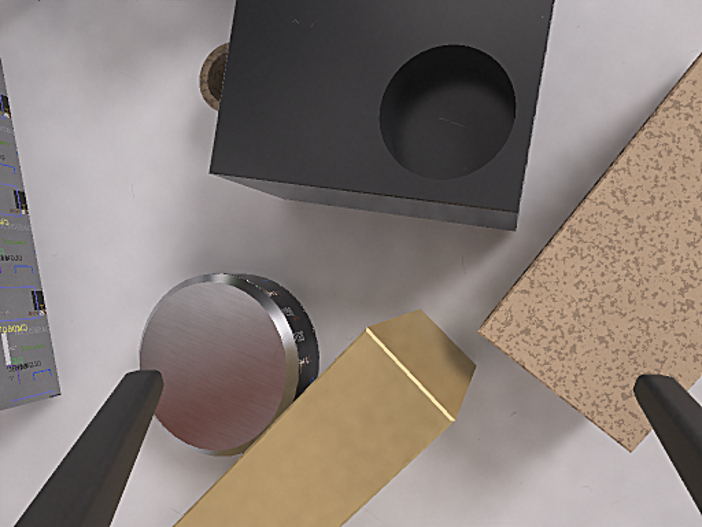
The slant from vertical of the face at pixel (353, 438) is 90 degrees.
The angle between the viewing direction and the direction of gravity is 17 degrees.
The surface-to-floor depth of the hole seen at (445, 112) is 2.0 centimeters.
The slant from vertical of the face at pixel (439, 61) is 0 degrees.
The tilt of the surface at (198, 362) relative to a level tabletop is 0 degrees.
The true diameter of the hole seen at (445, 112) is 4.6 centimeters.
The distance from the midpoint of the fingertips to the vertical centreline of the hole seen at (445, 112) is 7.7 centimeters.
